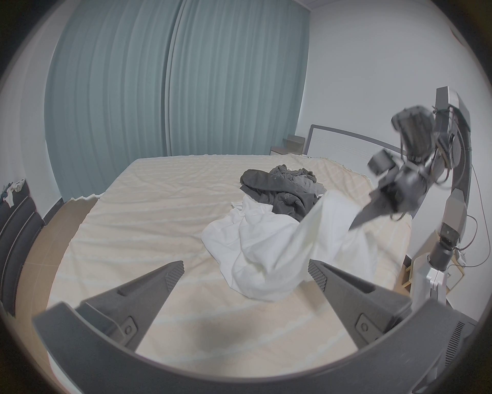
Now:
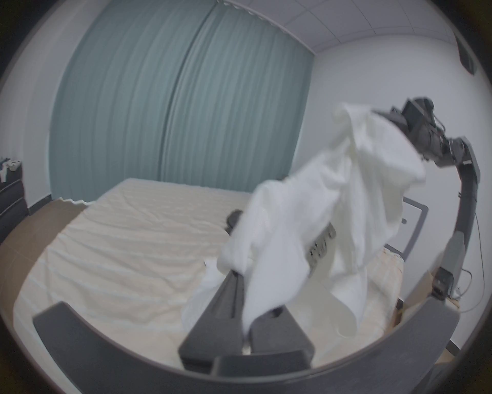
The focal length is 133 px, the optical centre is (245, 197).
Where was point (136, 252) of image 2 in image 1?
[161, 219]
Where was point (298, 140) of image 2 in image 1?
[302, 98]
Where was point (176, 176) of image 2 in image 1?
[182, 148]
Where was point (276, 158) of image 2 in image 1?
[281, 118]
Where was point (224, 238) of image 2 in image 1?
[241, 196]
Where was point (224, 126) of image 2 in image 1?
[223, 91]
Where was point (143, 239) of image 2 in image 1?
[165, 207]
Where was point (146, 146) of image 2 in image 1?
[146, 125]
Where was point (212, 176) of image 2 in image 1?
[218, 143]
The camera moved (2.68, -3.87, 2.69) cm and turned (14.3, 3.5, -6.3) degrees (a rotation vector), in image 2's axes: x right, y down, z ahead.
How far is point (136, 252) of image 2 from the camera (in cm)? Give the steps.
Match in image 1: (161, 219)
Lens distortion: too large to triangulate
Depth by eye ≈ 33.1 cm
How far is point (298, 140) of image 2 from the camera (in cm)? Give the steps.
Match in image 1: (302, 98)
Lens distortion: too large to triangulate
Depth by eye ≈ 185.7 cm
